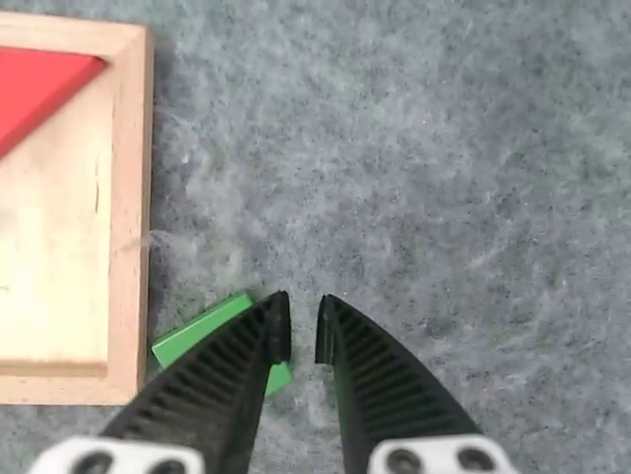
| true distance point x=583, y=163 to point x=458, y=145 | 49 mm |
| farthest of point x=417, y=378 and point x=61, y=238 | Point x=61, y=238 |
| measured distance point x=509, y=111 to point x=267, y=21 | 91 mm |
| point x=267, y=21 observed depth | 150 mm |
